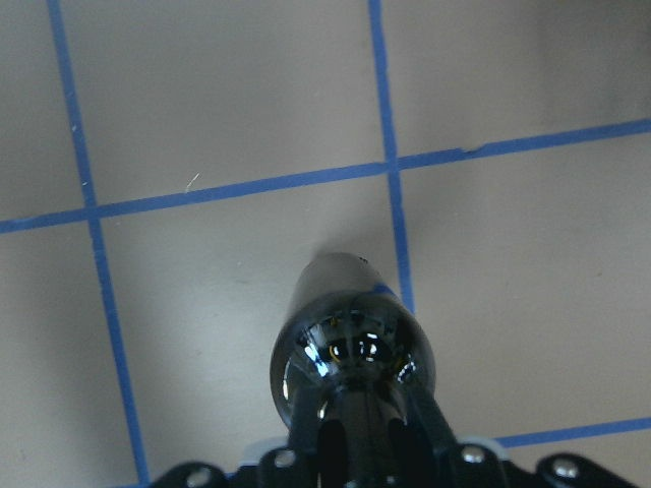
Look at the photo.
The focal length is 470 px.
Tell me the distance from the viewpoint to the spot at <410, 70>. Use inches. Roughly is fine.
I'd estimate 14 inches.

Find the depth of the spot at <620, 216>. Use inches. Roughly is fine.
The spot at <620, 216> sits about 14 inches away.

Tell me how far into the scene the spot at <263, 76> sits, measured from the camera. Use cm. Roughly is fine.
Approximately 36 centimeters.

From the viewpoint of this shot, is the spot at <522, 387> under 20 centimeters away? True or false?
false

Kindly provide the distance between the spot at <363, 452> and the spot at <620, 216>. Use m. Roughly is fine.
Looks like 0.33 meters.

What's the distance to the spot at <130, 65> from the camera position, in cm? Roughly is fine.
Close to 36 centimeters.

